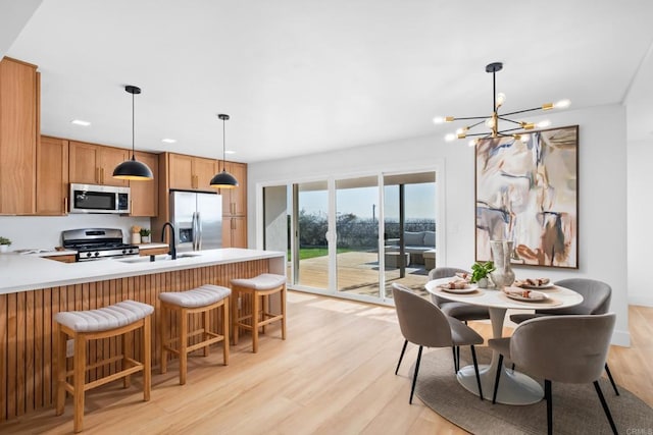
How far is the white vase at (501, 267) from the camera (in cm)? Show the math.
Endpoints: (501, 240), (503, 288)
Physical size ≈ 36.8 cm
Size in the image = √((503 − 501)² + (288 − 240)²) = 48 px
Focal length ≈ 340 px
Depth = focal length × physical size / size in the image = 340 × 36.8 / 48 = 260.7 cm
